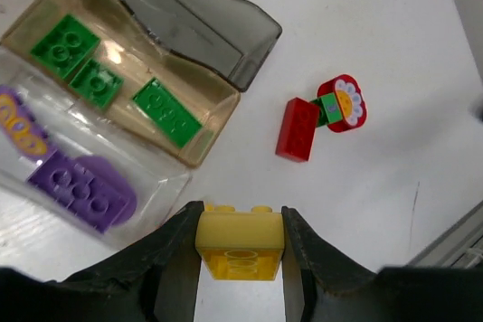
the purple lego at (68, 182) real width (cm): 3.1
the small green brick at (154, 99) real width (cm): 3.1
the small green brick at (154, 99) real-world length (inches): 2.5
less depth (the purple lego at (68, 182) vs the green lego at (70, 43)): purple lego
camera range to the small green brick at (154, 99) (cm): 32.8
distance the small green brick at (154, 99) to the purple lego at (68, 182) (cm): 11.4
